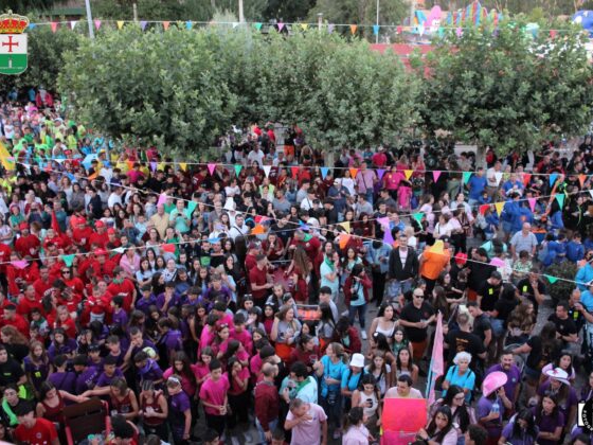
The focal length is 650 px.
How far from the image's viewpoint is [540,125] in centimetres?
1494

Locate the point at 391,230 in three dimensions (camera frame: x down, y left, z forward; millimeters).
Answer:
(130, -1552, 10664)

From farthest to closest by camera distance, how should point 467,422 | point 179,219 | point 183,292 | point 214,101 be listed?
point 214,101
point 179,219
point 183,292
point 467,422

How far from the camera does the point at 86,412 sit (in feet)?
21.4

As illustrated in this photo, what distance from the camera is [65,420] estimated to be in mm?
6444

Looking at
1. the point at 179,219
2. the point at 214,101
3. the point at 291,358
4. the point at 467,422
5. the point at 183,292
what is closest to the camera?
the point at 467,422

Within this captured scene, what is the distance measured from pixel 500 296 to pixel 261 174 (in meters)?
7.41

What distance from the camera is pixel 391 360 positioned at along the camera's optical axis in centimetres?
713

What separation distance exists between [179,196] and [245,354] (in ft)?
21.0

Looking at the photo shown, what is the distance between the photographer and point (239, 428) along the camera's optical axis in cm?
761

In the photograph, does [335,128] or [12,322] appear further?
[335,128]

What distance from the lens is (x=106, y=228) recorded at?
36.2 feet

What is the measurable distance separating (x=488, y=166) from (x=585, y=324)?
26.3ft

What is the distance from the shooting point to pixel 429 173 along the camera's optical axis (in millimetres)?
14695

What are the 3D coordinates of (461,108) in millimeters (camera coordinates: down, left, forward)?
(-2607, -3771, 14886)

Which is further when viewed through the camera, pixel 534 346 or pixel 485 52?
pixel 485 52

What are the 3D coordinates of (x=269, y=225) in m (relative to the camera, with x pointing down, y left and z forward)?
(0.04, 0.46, 11.13)

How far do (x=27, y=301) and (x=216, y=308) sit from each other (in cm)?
262

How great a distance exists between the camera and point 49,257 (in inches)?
388

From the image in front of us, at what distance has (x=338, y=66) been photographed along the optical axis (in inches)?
561

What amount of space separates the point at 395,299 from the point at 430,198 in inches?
125

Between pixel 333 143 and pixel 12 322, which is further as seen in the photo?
pixel 333 143

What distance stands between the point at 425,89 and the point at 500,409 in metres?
10.1
